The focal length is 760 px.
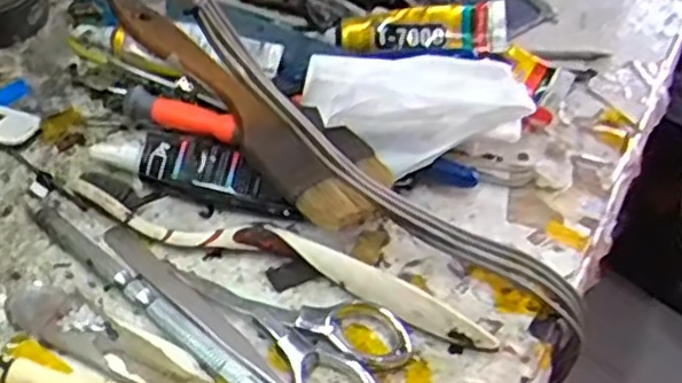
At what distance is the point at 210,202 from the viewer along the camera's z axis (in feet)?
1.05

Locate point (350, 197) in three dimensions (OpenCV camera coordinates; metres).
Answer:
(0.003, 0.003, 0.300)

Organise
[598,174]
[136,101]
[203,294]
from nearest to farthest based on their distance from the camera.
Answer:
[203,294] < [136,101] < [598,174]

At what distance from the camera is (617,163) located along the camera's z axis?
1.236ft

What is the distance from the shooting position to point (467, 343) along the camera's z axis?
288mm

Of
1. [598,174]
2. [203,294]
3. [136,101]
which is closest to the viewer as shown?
[203,294]

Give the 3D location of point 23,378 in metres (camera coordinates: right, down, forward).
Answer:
(-0.107, 0.064, 0.247)

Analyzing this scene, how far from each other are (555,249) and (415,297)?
78 millimetres

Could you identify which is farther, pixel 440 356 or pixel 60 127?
pixel 60 127

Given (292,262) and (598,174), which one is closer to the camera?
(292,262)

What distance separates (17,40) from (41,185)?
102mm

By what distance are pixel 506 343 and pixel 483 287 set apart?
0.082 ft

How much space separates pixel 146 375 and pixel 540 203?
0.19 metres

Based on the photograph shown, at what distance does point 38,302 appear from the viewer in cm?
27.6

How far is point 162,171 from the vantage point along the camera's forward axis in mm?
317

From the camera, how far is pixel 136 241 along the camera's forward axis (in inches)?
11.96

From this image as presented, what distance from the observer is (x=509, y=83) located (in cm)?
35.8

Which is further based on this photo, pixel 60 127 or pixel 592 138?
pixel 592 138

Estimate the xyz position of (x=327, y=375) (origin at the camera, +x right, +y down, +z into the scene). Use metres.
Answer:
(-0.005, 0.067, 0.277)

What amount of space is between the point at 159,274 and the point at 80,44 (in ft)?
0.50

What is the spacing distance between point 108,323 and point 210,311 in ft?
0.12

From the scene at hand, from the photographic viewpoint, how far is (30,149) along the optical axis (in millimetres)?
332

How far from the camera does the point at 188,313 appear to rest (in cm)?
27.7
